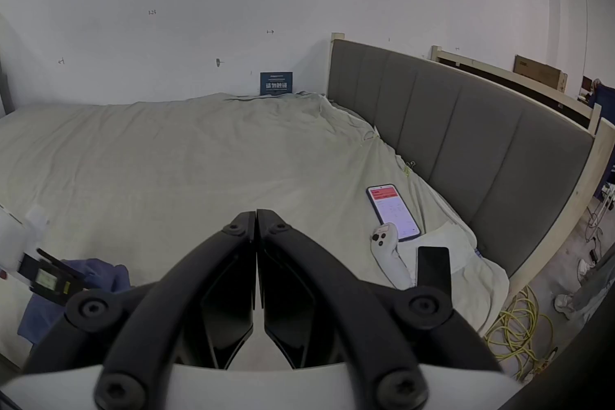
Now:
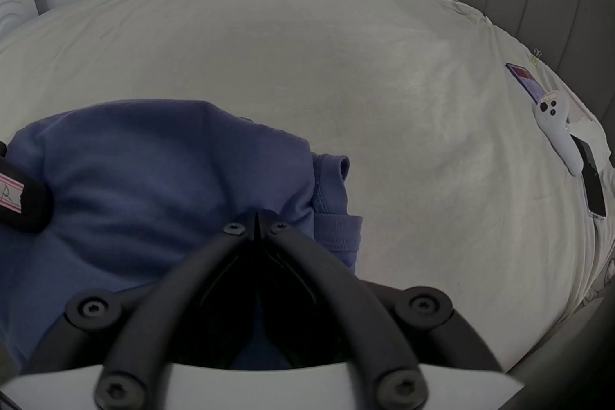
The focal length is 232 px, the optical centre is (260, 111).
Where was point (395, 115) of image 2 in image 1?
hidden
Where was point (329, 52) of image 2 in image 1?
[199, 221]
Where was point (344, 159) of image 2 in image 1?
hidden
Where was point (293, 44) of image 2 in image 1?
[179, 215]
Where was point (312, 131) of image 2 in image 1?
hidden
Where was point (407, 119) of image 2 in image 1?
hidden
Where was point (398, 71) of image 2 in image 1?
hidden
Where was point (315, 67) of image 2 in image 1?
[186, 236]
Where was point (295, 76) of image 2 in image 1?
[173, 244]
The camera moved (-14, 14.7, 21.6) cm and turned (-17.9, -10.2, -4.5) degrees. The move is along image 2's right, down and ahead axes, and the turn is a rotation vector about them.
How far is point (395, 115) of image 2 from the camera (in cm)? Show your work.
Match in image 1: hidden, so can't triangulate
Estimated depth ≈ 19.2 cm
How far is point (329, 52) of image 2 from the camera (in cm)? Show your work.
Match in image 1: (199, 221)
Lens distortion: too large to triangulate
Estimated depth ≈ 27.8 cm
